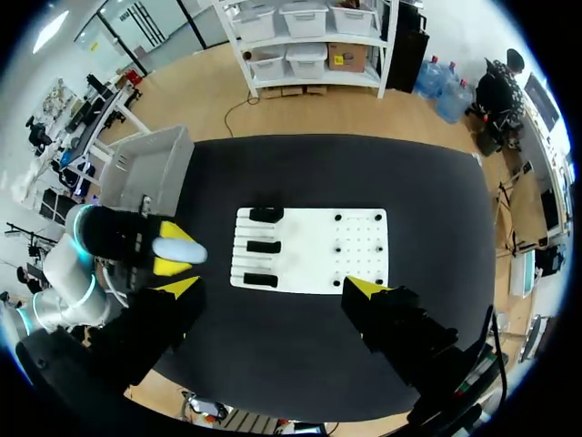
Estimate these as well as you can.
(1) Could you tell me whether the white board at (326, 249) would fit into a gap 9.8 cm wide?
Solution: No
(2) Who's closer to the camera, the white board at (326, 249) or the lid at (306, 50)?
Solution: The white board
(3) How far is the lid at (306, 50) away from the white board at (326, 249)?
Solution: 156.3 cm
